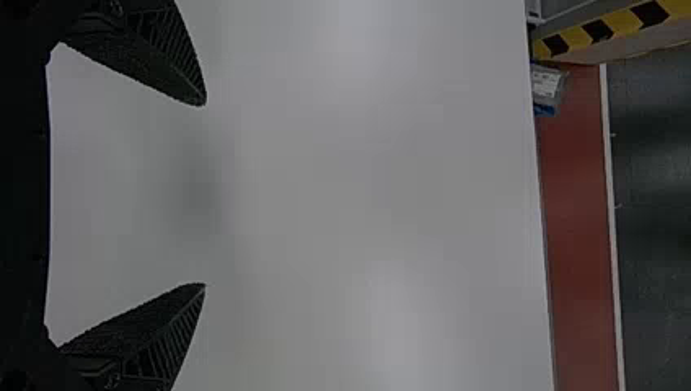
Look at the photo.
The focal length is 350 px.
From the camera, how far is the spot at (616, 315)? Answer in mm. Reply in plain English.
From the lens, the spot at (616, 315) is about 2560 mm away.
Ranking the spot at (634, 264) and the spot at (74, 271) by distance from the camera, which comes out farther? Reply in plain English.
Of the spot at (634, 264) and the spot at (74, 271), the more distant from the viewpoint is the spot at (634, 264).
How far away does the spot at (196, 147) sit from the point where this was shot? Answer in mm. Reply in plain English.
Seen from the camera, the spot at (196, 147) lies at a depth of 222 mm.
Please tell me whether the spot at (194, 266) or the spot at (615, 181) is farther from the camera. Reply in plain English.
Between the spot at (194, 266) and the spot at (615, 181), the object deeper in the scene is the spot at (615, 181).
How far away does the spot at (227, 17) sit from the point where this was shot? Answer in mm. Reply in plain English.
The spot at (227, 17) has a depth from the camera of 232 mm.
